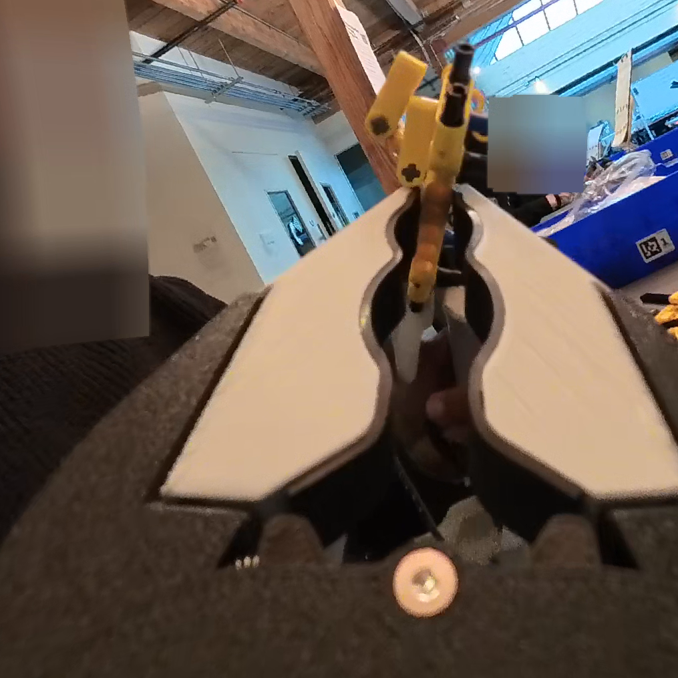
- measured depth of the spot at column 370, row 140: 2145 mm
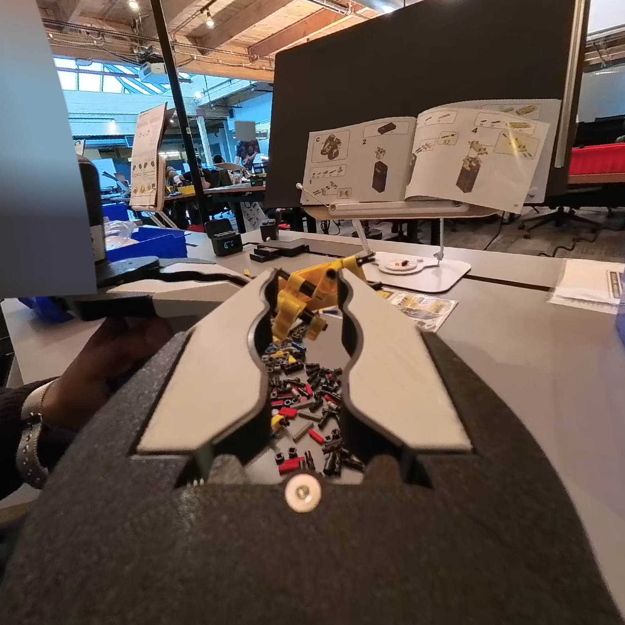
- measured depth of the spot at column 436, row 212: 442 mm
